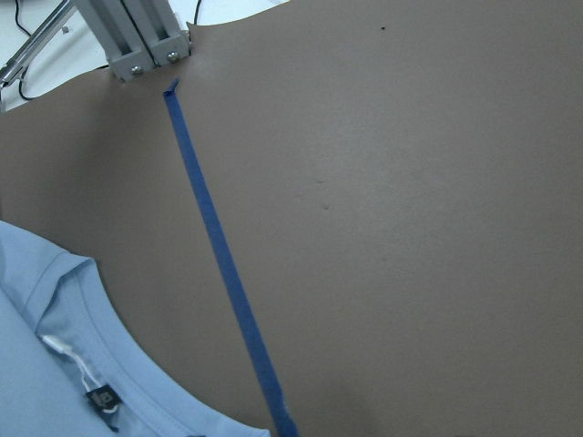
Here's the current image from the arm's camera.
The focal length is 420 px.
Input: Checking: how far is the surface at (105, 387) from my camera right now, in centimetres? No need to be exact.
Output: approximately 24 centimetres
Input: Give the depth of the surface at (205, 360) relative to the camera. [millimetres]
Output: approximately 240 millimetres
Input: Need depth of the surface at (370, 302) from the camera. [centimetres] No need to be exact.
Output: approximately 24 centimetres
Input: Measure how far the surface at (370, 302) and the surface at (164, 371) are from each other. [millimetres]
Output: approximately 124 millimetres
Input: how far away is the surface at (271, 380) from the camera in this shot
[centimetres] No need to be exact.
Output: approximately 23 centimetres
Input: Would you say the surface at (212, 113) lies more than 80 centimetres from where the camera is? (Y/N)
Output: N
